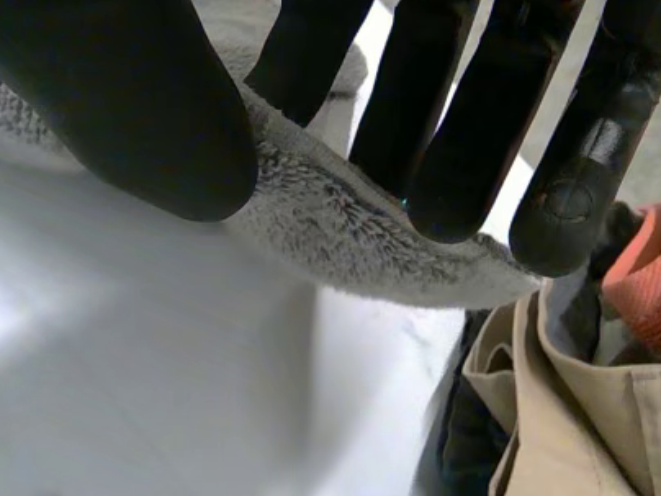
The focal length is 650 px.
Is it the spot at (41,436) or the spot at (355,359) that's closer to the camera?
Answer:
The spot at (41,436)
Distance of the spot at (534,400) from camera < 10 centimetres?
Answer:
Nope
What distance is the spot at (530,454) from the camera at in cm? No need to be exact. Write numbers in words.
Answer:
Nineteen centimetres
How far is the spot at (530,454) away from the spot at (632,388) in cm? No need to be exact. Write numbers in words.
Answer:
Four centimetres
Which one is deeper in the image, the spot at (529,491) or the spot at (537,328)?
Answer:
The spot at (537,328)
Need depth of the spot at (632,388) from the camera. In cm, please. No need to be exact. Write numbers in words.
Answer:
Twenty centimetres
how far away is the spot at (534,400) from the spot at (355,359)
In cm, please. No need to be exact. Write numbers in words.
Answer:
Nine centimetres
